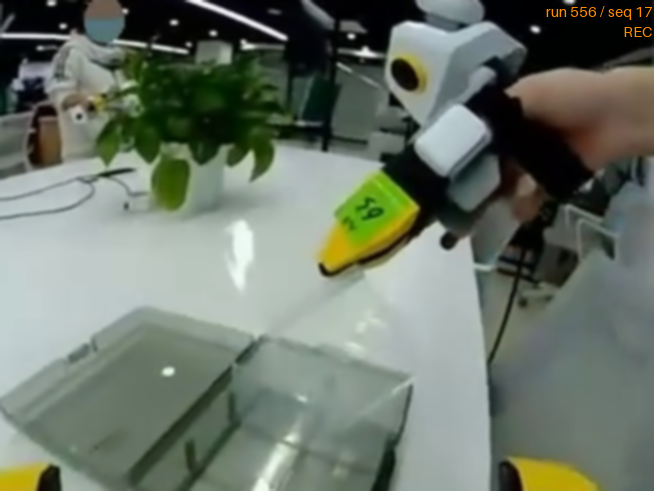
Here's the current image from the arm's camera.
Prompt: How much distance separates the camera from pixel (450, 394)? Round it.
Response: 33 cm

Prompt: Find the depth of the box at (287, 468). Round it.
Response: 23 cm

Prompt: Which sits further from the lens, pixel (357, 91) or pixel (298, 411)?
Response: pixel (357, 91)

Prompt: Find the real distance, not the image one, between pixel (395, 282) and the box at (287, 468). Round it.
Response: 35 cm

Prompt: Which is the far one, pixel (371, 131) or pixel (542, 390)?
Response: pixel (371, 131)

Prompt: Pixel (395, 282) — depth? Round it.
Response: 54 cm

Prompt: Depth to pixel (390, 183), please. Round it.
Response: 18 cm

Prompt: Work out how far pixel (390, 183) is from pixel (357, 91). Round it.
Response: 569 cm

